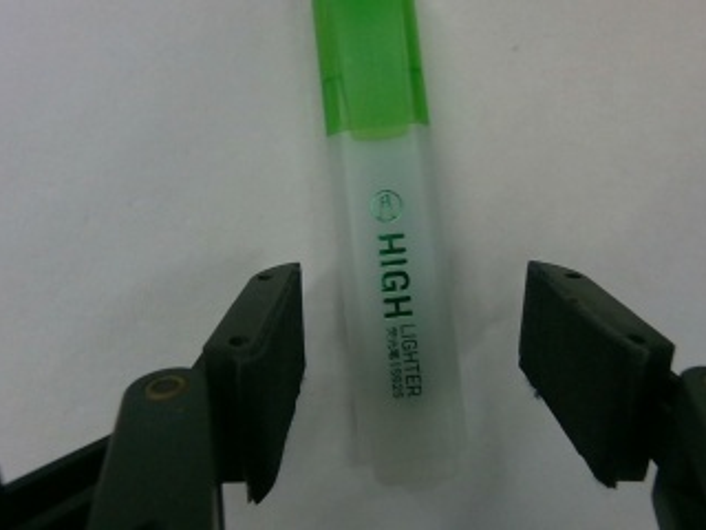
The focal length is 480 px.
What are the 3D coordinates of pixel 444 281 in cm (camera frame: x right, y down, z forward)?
(2.2, 0.4, 11.4)

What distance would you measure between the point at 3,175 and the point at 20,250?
0.064 feet

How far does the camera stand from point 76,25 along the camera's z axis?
12.3 centimetres

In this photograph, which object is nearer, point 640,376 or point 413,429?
point 640,376

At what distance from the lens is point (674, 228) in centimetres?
11.7

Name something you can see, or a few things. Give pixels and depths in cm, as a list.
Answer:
- frosted barrel (393,274): 10.7 cm

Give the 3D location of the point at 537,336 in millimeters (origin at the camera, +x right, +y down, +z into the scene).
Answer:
(35, 14, 90)

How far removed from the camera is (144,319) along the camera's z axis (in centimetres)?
12.2

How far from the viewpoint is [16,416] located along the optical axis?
0.405ft

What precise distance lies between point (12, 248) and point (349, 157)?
0.089 meters

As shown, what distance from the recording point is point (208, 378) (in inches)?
2.64

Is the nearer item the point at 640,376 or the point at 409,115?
the point at 640,376

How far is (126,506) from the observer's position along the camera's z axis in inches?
1.88

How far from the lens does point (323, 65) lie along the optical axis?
0.361 ft

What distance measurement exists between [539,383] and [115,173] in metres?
0.110

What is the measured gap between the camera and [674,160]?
0.117 meters
